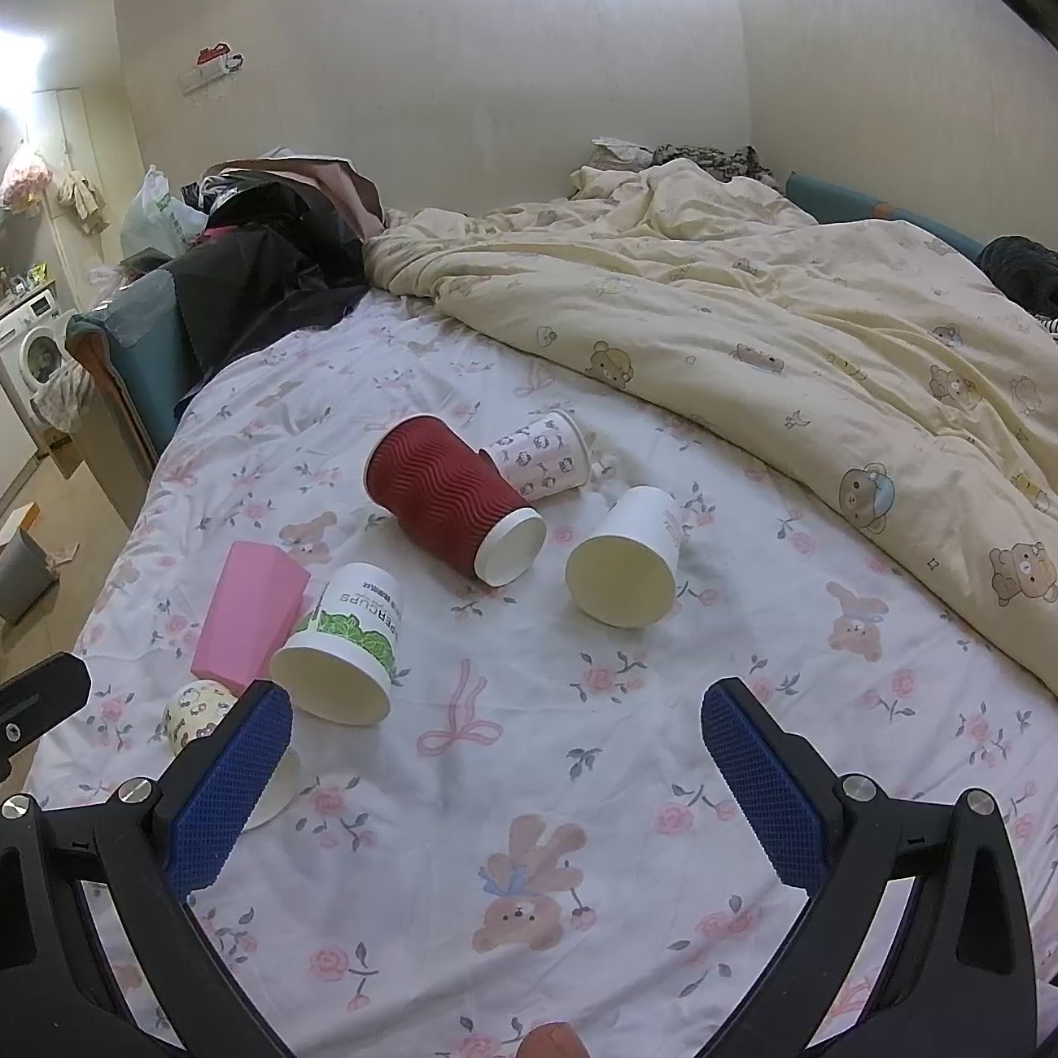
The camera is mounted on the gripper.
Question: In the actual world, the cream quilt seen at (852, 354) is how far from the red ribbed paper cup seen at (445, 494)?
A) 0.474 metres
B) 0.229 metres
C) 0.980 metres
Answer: A

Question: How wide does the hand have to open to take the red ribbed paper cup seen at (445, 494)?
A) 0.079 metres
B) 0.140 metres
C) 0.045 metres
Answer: A

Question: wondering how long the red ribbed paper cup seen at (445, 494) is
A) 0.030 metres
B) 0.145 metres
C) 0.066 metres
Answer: B

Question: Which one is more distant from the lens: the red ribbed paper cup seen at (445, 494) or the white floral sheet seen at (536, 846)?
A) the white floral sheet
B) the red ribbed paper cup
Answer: B

